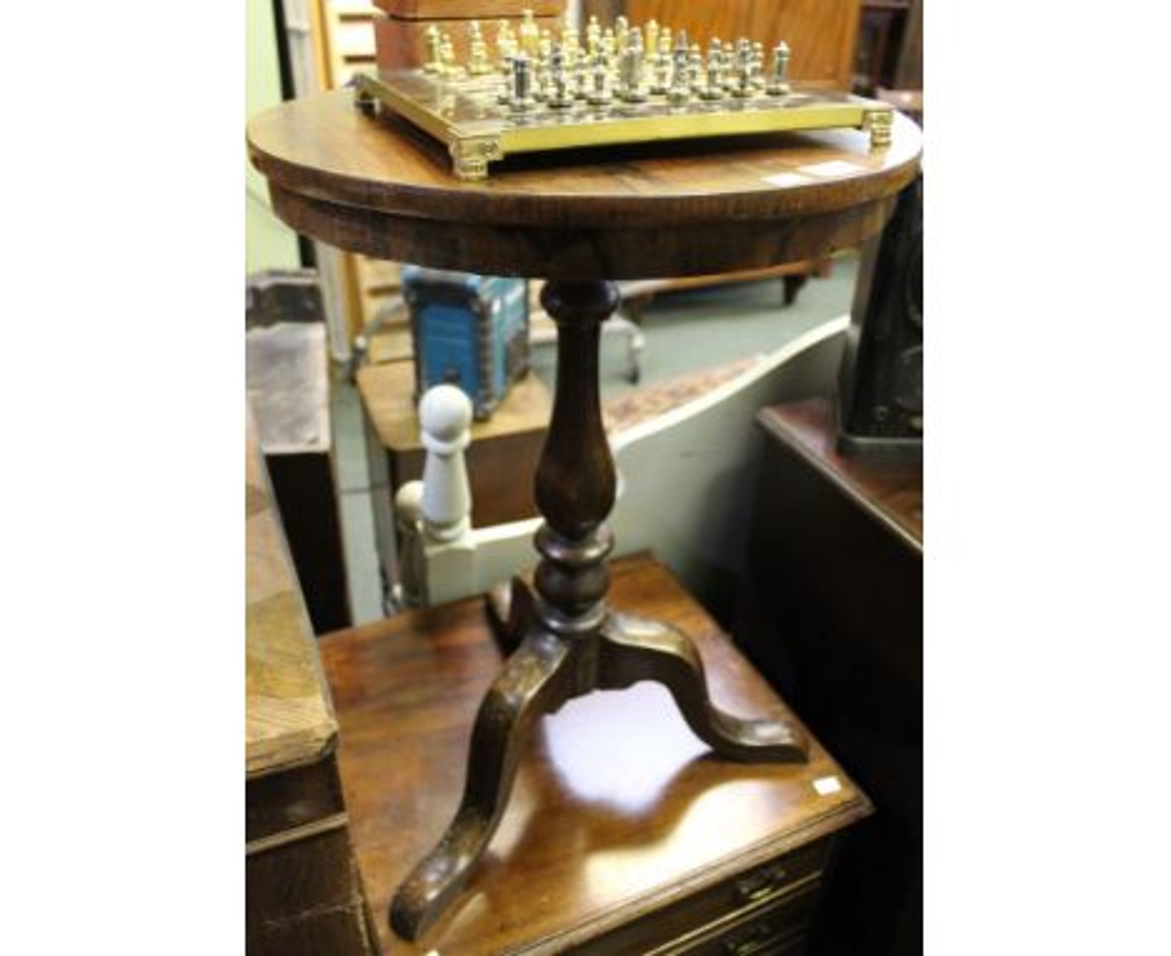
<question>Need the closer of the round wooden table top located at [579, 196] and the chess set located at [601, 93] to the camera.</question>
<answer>The nearer one is the round wooden table top.</answer>
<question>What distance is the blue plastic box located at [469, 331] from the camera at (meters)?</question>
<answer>Close to 1.99 meters.</answer>
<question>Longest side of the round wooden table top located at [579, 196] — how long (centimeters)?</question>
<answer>close to 40 centimeters</answer>
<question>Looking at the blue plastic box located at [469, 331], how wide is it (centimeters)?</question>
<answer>21 centimeters or so.</answer>
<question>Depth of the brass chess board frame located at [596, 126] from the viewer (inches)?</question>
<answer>That's 32 inches.</answer>
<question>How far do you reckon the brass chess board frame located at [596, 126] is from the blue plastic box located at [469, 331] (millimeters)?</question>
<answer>Estimated: 1189 millimeters.</answer>
